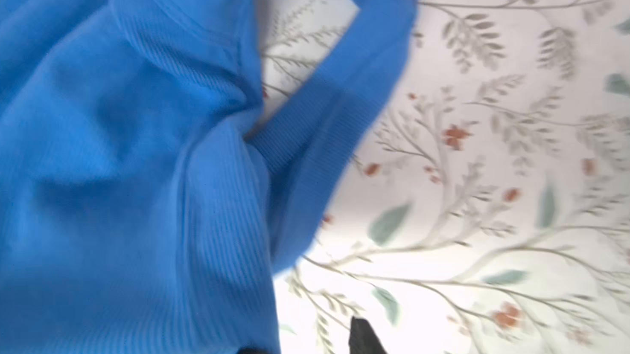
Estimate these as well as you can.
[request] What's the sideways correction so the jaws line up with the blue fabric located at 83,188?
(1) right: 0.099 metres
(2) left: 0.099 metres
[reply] (2) left: 0.099 metres
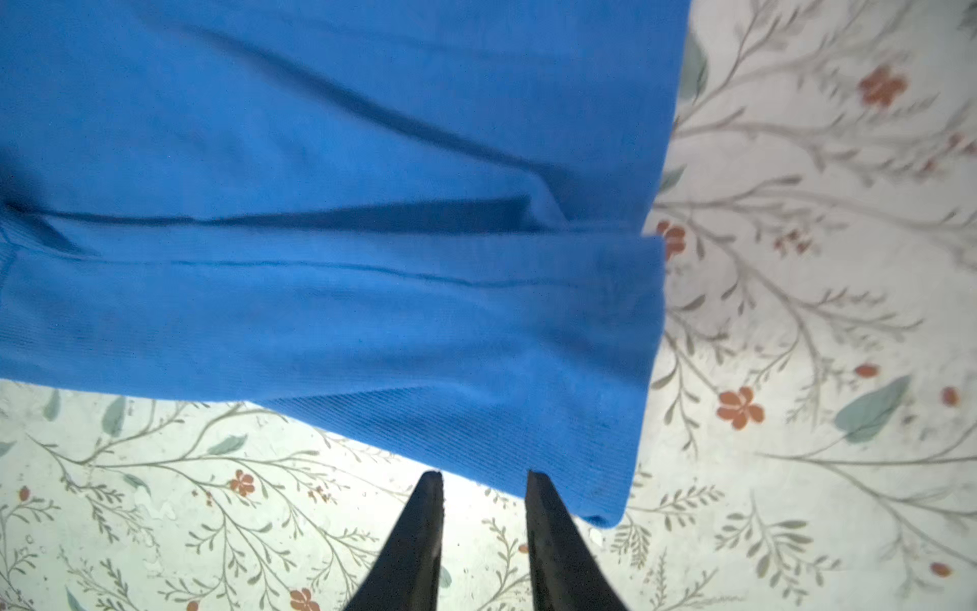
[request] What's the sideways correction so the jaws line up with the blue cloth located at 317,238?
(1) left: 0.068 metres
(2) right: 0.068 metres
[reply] (1) left: 0.068 metres
